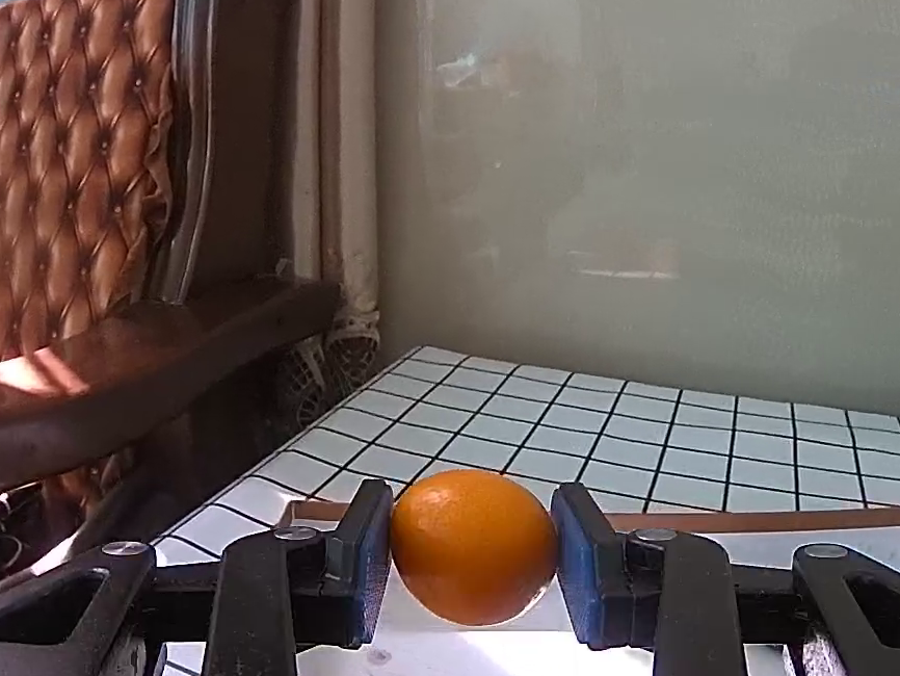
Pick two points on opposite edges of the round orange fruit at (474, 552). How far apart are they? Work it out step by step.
Real size ≈ 2.9 cm
Endpoints: (474, 469), (474, 626)
Apparent size = 626 − 469 = 157 px
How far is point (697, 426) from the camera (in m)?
0.56
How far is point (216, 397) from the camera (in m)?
0.58
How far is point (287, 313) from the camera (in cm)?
60.9
